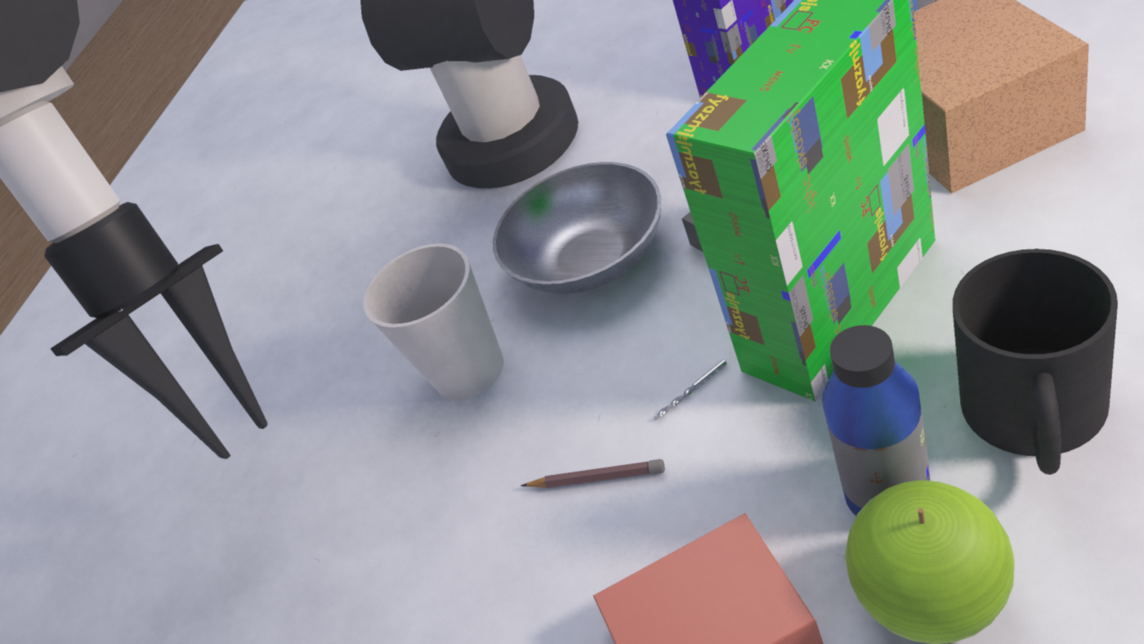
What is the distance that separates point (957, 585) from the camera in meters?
0.460

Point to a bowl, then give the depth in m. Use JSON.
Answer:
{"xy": [578, 227], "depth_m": 0.826}

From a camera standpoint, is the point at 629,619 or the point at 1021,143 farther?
the point at 1021,143

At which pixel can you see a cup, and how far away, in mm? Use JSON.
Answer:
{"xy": [445, 334], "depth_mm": 680}

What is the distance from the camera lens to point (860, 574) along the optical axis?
0.488m

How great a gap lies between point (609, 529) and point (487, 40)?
413 millimetres

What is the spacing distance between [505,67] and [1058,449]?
55.6 centimetres

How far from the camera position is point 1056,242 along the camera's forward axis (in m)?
0.659

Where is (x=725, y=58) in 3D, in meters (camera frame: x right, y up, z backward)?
(0.130, 0.224, -0.839)

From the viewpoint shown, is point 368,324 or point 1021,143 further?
point 368,324

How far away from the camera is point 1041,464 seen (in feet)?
1.675

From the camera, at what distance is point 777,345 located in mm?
614

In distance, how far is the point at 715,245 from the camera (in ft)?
1.900

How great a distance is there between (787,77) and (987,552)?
26.1 centimetres

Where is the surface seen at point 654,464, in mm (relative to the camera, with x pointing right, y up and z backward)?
(53, -91, -630)

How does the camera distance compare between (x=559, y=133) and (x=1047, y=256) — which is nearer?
(x=1047, y=256)

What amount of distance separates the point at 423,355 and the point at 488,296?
0.430 feet

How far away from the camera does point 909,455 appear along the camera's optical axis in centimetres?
51.6

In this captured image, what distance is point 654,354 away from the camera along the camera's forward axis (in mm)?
707
